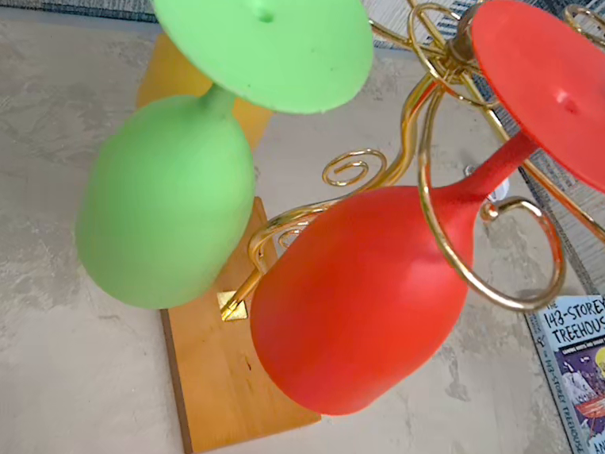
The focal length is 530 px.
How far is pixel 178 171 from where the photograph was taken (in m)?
0.215

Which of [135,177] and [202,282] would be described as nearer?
[135,177]

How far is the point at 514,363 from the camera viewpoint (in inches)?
25.65

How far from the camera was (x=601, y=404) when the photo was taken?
0.655 meters

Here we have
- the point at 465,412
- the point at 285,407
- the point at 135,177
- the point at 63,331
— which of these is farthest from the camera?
the point at 465,412

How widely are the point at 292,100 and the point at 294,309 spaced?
0.354ft

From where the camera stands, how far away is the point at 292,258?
0.809 feet

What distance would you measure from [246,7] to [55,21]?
494 mm

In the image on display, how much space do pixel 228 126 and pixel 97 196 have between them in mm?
73

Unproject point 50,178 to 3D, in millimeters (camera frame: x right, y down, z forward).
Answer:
(-231, -42, 471)

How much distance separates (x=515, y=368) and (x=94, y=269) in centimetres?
54.2

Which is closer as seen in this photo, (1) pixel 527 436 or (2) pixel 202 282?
(2) pixel 202 282

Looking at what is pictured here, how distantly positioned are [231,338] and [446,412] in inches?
9.97

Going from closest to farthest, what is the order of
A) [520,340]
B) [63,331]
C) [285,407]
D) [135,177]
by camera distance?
[135,177] → [63,331] → [285,407] → [520,340]

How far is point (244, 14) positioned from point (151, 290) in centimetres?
14.5

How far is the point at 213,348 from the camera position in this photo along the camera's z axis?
0.452m

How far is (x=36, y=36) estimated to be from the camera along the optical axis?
0.536m

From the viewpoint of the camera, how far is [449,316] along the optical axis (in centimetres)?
21.8

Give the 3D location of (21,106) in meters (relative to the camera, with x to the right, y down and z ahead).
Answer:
(-0.270, -0.108, 0.492)

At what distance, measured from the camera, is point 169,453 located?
41.6cm

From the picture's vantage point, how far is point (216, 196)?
0.731 ft

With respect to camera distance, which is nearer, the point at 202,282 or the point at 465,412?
the point at 202,282

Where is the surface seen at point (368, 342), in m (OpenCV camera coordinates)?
(0.025, 0.043, 0.215)
